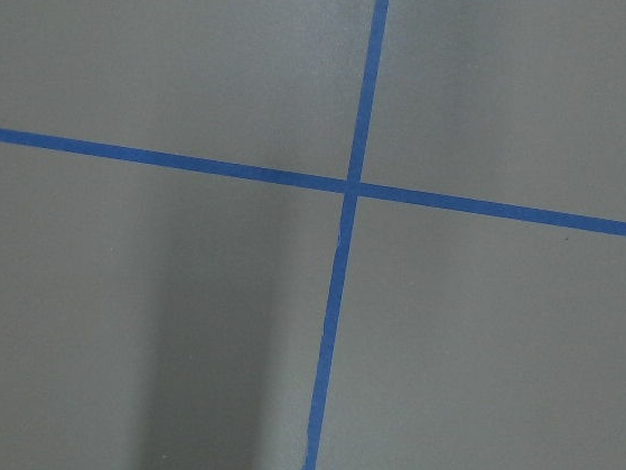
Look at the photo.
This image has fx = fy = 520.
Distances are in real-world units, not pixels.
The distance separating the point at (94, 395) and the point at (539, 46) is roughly 0.427 m.
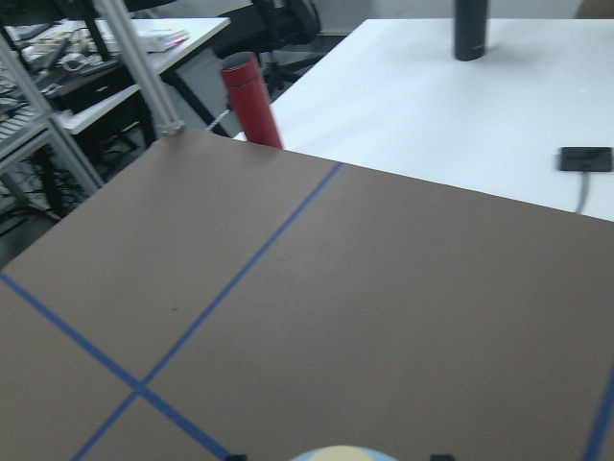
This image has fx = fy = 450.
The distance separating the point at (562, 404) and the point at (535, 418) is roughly 0.027 m.
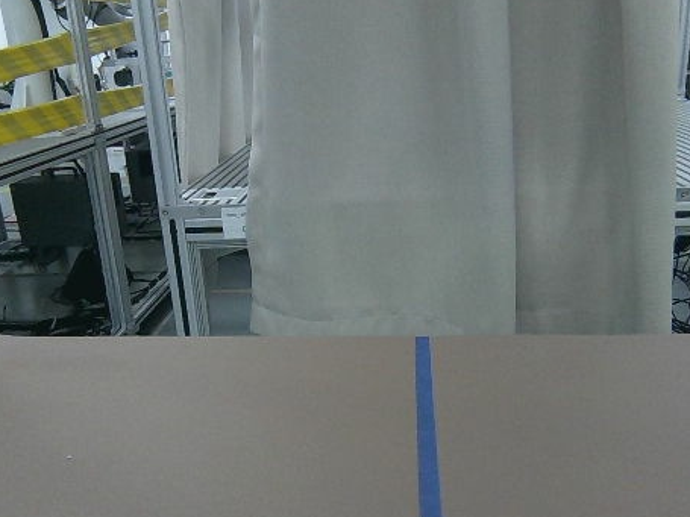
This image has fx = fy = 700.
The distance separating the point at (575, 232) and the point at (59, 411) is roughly 0.845 m.
